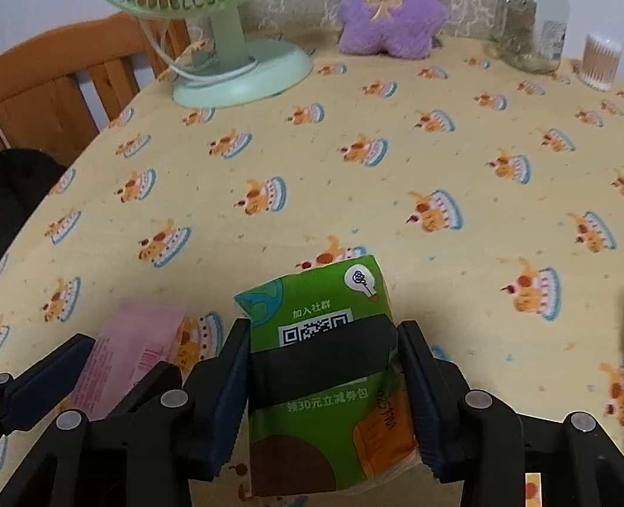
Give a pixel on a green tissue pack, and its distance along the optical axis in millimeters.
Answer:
(322, 375), 99 millimeters

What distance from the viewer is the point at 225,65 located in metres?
0.369

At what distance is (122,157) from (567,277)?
38.4cm

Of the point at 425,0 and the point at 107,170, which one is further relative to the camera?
the point at 425,0

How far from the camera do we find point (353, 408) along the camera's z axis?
0.093 metres

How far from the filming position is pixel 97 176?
30.1 cm

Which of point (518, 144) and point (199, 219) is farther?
point (518, 144)

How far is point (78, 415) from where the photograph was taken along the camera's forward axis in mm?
68

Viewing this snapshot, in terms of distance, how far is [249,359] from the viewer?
109 mm

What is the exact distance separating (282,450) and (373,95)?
1.085 ft

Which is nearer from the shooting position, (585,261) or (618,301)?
(618,301)

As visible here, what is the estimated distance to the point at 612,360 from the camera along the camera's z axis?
0.140 metres

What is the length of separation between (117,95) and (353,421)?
0.729m

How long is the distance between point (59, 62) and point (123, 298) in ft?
2.176

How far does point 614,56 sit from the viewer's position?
0.965ft

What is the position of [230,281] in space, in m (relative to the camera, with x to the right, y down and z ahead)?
(-0.047, 0.017, 0.207)

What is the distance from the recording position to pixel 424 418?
7.9cm

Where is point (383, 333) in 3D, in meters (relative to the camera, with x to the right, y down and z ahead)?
(0.021, 0.024, 0.105)

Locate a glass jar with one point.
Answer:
(532, 20)
